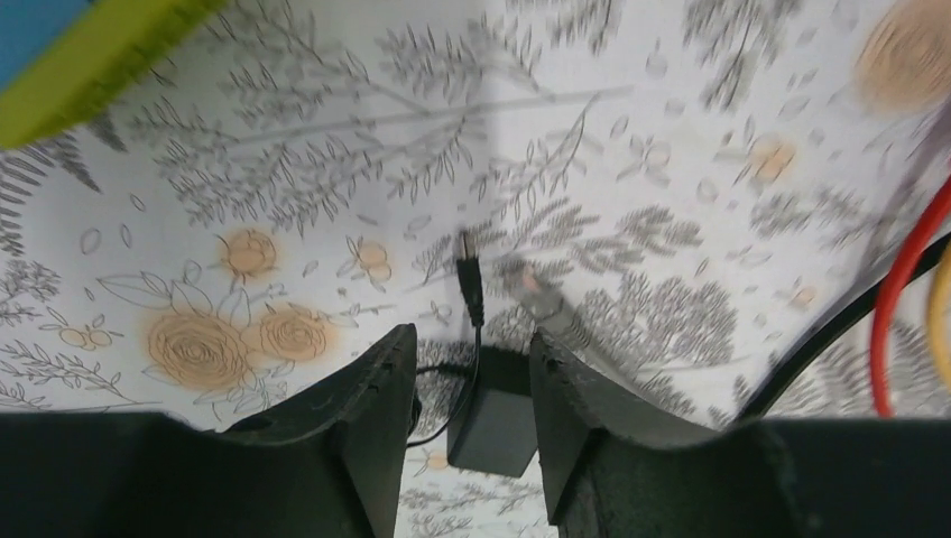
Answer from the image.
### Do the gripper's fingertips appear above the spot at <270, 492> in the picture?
yes

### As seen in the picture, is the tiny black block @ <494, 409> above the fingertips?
no

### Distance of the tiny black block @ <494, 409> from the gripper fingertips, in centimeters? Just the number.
5.3

